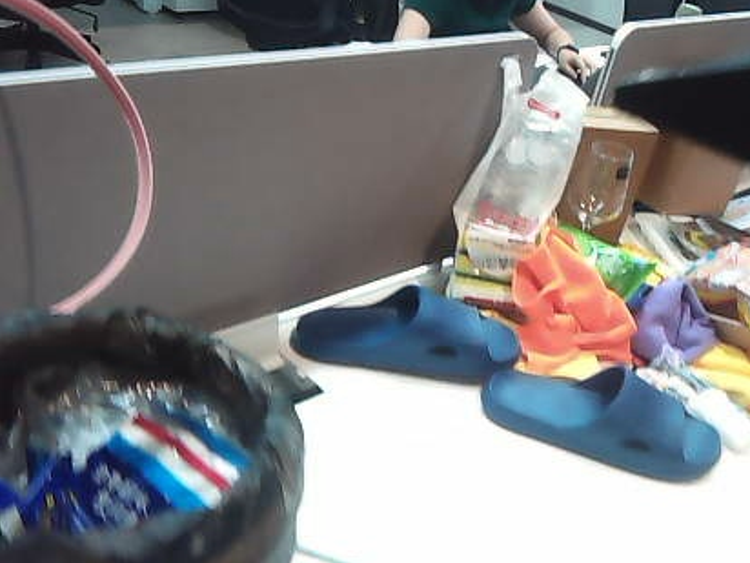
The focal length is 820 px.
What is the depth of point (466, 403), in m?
0.985
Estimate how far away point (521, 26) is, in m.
2.251
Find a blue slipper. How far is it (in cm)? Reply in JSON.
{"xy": [610, 418], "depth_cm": 91.5}
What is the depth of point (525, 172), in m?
1.085
